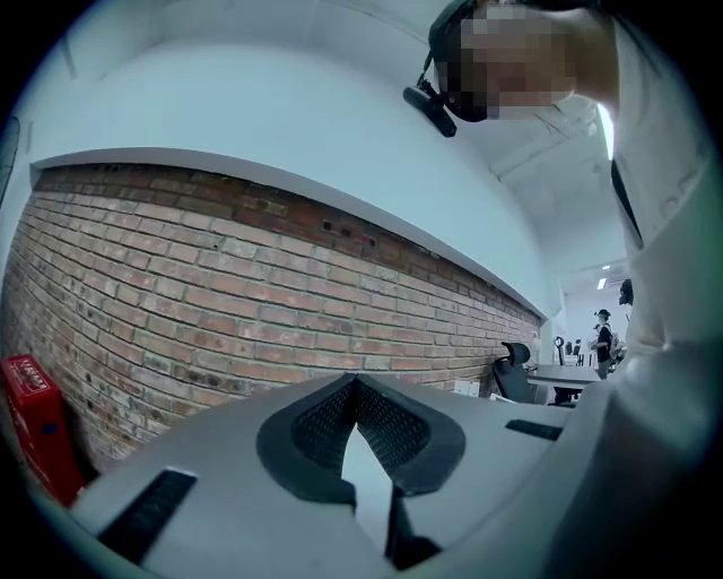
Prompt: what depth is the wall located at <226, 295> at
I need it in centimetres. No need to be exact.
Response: 45

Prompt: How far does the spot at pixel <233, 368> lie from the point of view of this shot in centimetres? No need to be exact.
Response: 42

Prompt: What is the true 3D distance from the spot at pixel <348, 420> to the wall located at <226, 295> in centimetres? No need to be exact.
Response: 54

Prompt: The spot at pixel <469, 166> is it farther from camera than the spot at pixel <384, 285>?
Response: yes

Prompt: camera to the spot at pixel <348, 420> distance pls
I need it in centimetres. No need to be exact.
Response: 9

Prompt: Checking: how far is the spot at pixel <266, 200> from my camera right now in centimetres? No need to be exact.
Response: 54

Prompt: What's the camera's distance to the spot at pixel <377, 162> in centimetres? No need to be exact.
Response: 61

